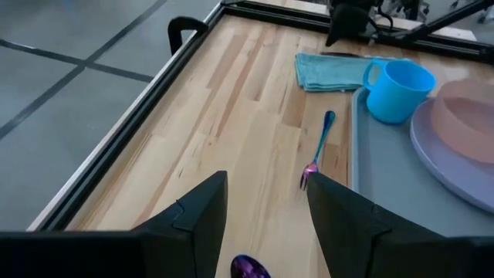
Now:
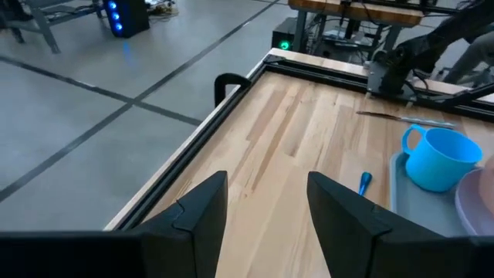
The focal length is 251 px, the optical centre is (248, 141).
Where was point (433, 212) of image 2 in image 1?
[390, 142]
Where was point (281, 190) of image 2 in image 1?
[246, 135]
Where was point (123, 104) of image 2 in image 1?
[74, 67]
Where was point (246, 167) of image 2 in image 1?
[209, 115]
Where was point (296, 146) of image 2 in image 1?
[259, 90]
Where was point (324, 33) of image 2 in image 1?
out of view
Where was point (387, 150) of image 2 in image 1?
[349, 88]
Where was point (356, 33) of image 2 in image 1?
out of view
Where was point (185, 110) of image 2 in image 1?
[145, 69]
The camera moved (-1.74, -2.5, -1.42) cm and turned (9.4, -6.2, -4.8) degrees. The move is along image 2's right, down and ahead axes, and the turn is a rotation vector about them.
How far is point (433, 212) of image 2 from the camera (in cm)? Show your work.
In image 1: (390, 142)
Lens distortion: small
Without the rotation = (390, 142) rotated by (-9.4, 6.2, 4.8) degrees = (429, 199)
Disparity in y = 199 - 212 = -13 px
Pixels from centre = 199 - 141 = 58 px
Depth = (focal length * move down - pixels from centre * move ahead) / disparity = (251 * (-2.5) - 58 * (-1.42)) / (-13) = (-627.5 - (-82.36)) / (-13) = -545.14 / (-13) = 41.9 cm
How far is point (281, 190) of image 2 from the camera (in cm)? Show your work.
In image 1: (246, 135)
Lens distortion: small
Without the rotation = (246, 135) rotated by (-9.4, 6.2, 4.8) degrees = (272, 177)
Disparity in y = 177 - 190 = -13 px
Pixels from centre = 177 - 141 = 36 px
Depth = (focal length * move down - pixels from centre * move ahead) / disparity = (251 * (-2.5) - 36 * (-1.42)) / (-13) = (-627.5 - (-51.12)) / (-13) = -576.38 / (-13) = 44.3 cm
